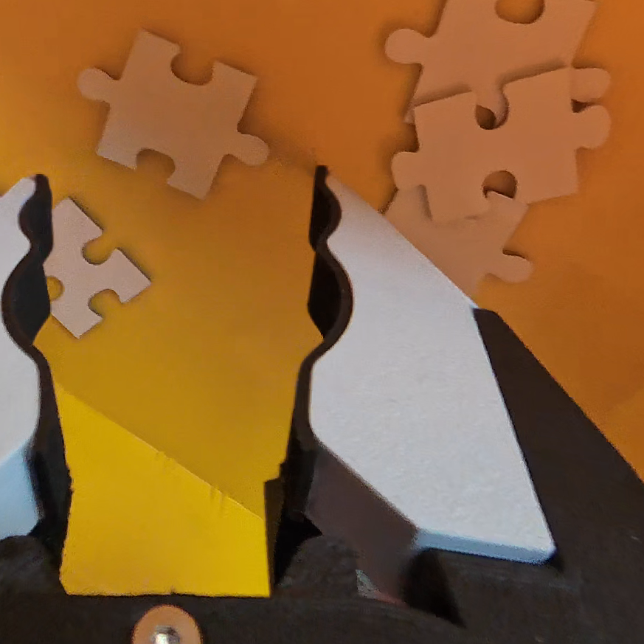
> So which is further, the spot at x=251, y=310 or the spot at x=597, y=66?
spot at x=251, y=310
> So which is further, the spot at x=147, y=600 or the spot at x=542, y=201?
spot at x=542, y=201
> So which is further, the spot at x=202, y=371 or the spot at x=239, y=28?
spot at x=202, y=371
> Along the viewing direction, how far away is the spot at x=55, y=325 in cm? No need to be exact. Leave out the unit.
17
